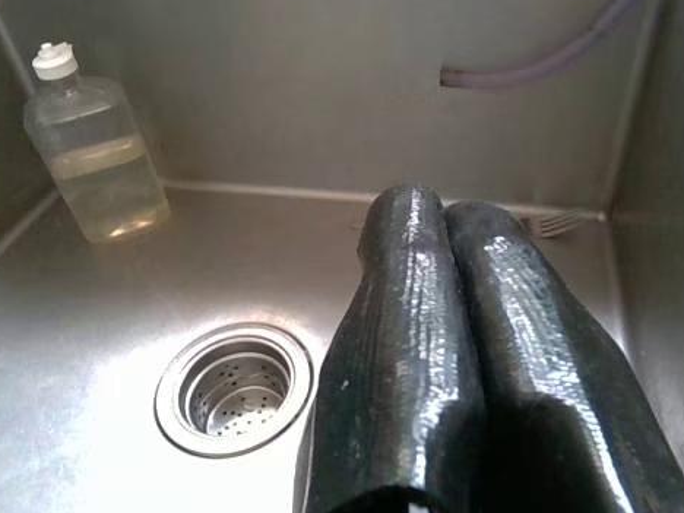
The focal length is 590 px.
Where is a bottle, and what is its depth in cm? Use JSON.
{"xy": [89, 149], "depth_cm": 46.8}
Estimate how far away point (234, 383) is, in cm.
42.2
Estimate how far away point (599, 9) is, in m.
0.39
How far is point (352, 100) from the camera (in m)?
0.48
